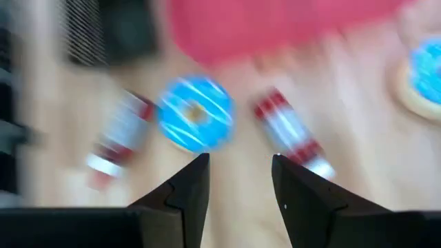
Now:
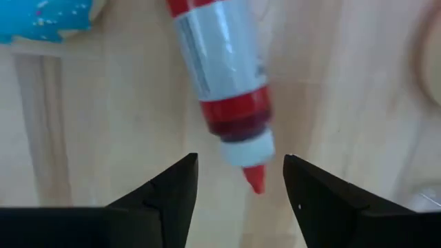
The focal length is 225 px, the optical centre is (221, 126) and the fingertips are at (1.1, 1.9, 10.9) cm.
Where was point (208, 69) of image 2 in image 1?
[282, 137]
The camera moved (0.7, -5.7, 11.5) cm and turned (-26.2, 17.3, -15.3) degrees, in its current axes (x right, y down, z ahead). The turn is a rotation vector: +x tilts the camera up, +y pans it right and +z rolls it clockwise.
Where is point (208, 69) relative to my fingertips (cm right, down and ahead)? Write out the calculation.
In image 1: (282, 137)
Lens distortion: small
Corrected for the turn = (282, 137) rotated by (26.2, -17.3, 15.3) degrees = (223, 38)
Parallax in y = 38 - 69 = -31 px
Pixels from centre = 38 - 126 = -88 px
Depth = (focal length * move down - pixels from centre * move ahead) / parallax = (225 * (-5.7) - (-88) * 11.5) / (-31) = (-1282.5 - (-1012)) / (-31) = -270.5 / (-31) = 8.7 cm
Right of the camera = (x - centre x) * depth / focal length = (208 - 221) * 8.7 / 225 = -0.5 cm
Down from the camera = (y - centre y) * depth / focal length = (69 - 126) * 8.7 / 225 = -2.2 cm
From the fingertips = (right, down, depth) - fingertips = (-0.5, -2.2, 8.7) - (1.1, 1.9, 10.9) = (-1.6, -4.1, -2.2) cm
Between the fingers? no
